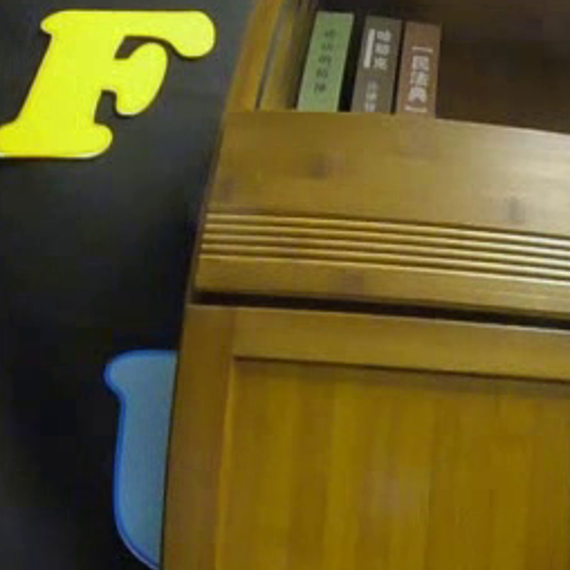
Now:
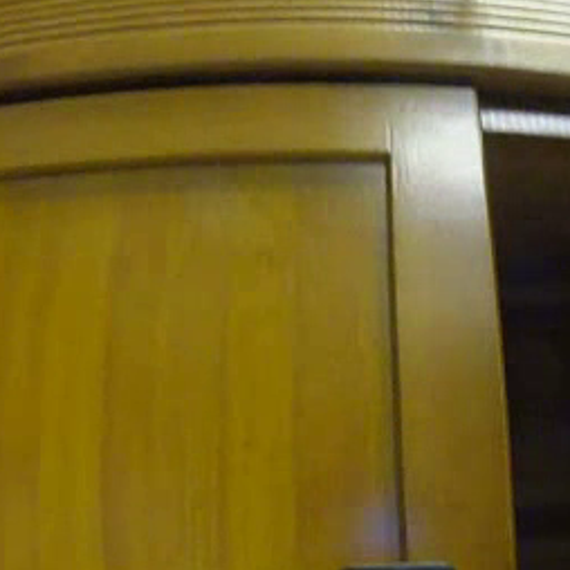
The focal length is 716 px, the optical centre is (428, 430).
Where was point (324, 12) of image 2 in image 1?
[553, 270]
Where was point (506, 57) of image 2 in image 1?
out of view
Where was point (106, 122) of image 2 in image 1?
[425, 342]
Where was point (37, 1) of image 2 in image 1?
[355, 220]
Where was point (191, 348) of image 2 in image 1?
[478, 488]
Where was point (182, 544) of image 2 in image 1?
out of view
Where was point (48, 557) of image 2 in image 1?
out of view
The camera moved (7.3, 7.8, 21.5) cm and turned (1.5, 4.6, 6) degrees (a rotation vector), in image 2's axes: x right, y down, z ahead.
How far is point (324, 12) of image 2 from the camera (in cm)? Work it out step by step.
In image 1: (553, 270)
Lens distortion: too large to triangulate
Depth by eye ~ 23.9 cm
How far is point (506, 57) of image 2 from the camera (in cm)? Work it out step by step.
In image 1: out of view, so can't triangulate
Depth by eye ~ 24.5 cm
